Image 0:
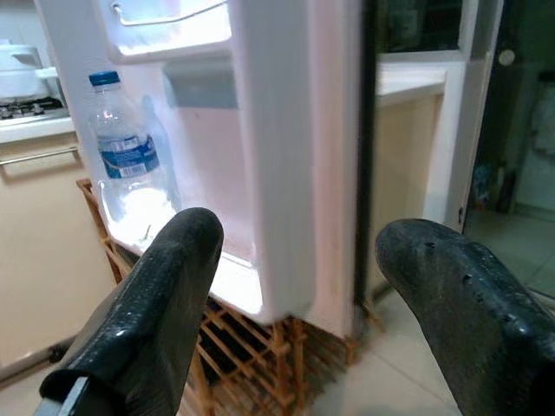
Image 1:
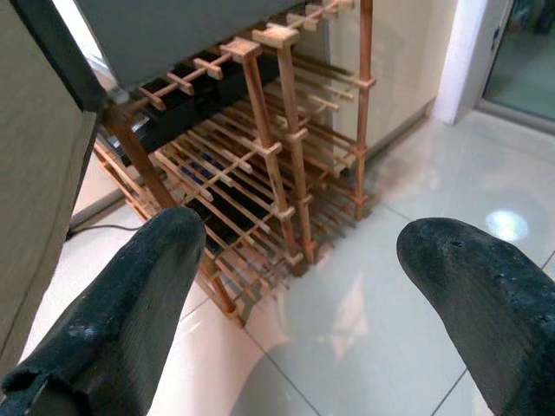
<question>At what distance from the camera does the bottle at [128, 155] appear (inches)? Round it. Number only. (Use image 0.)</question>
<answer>15</answer>
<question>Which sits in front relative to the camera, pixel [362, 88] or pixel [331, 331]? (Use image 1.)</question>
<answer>pixel [362, 88]</answer>
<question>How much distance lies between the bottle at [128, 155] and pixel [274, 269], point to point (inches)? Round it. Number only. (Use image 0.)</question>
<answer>9</answer>
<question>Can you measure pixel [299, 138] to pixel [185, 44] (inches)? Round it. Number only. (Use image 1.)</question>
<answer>10</answer>
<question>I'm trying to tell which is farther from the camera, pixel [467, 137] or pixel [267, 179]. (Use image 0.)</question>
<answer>pixel [467, 137]</answer>
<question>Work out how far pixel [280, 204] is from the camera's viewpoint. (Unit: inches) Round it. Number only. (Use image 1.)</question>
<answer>28</answer>
